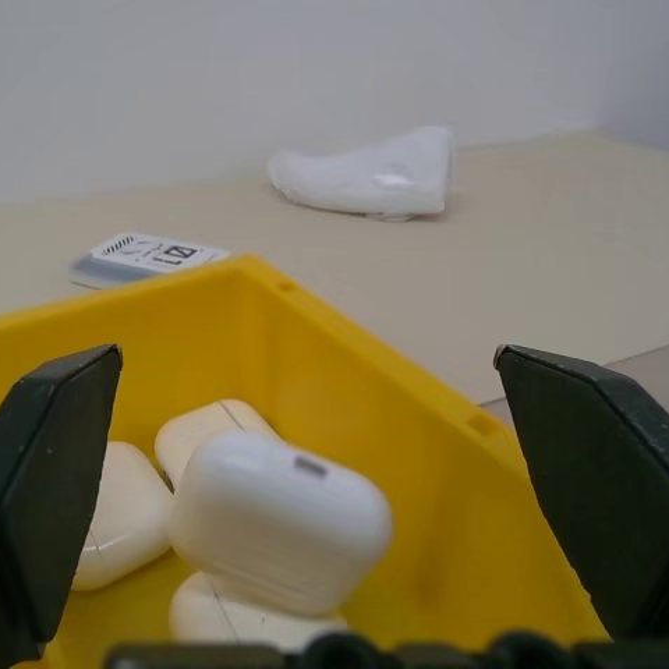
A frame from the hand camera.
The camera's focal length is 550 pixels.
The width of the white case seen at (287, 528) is 5.2 cm.
